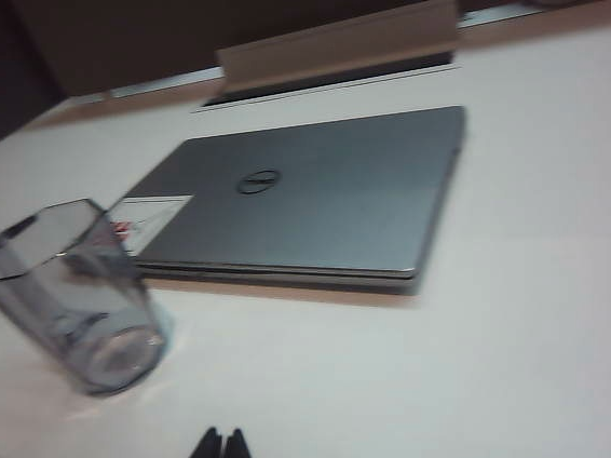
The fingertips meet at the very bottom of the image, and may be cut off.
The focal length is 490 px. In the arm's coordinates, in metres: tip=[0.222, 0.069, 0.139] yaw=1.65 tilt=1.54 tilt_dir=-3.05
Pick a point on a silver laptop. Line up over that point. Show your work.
Silver laptop: pixel (326, 204)
Spot straight below the gripper: below the picture
Gap right in the picture ≈ 0.017 m
Gap up in the picture ≈ 0.274 m
Picture right, in the arm's axes = (cos(yaw), sin(yaw)) = (cos(1.65), sin(1.65)) = (-0.079, 0.997)
Picture up, in the arm's axes = (-sin(yaw), cos(yaw)) = (-0.997, -0.079)
Move = gap right × picture right + gap up × picture up = 0.017 × (-0.079, 0.997) + 0.274 × (-0.997, -0.079) = (-0.275, -0.005) m
New position = tip + move = (0.222, 0.069) + (-0.275, -0.005) = (-0.053, 0.064) m
Distance to move = √((-0.275)² + (-0.005)²) = 0.275 m
Already lined up (within 0.02 m)? 0.275 ≥ 0.02, so no
